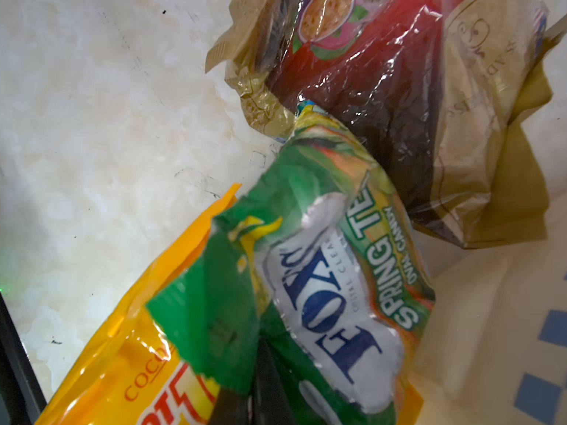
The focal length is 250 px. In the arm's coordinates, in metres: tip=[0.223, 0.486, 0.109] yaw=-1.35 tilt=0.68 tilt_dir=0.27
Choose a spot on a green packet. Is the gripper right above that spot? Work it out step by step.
Green packet: at (334, 317)
Where the gripper would land: (252, 352)
Offset right in the image ≈ 0.028 m
Offset up in the image ≈ 0.015 m
Image right, in the arm's axes = (cos(yaw), sin(yaw)) = (cos(-1.35), sin(-1.35)) = (0.219, -0.976)
Image up, in the arm's axes = (-sin(yaw), cos(yaw)) = (0.976, 0.219)
Move = offset right × image right + offset up × image up = 0.028 × (0.219, -0.976) + 0.015 × (0.976, 0.219) = (0.021, -0.024) m
Target = tip + move = (0.223, 0.486) + (0.021, -0.024) = (0.244, 0.462) m
Length of the move = √(0.021² + (-0.024)²) = 0.032 m
Lined up (within 0.02 m)? 0.032 ≥ 0.02, so no
